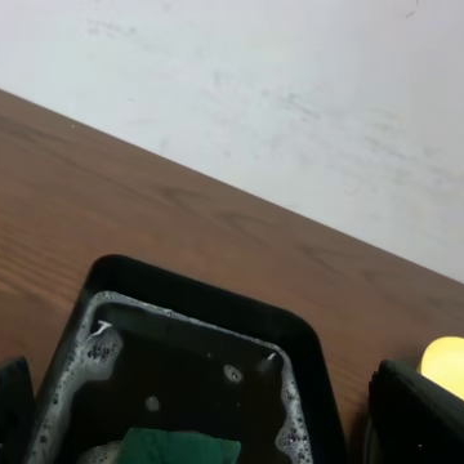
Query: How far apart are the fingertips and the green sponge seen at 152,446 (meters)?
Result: 0.155 meters
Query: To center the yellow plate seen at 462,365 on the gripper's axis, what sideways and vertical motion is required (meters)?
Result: right 0.251 meters and down 0.220 meters
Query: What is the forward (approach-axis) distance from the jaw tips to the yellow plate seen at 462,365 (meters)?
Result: 0.234 meters
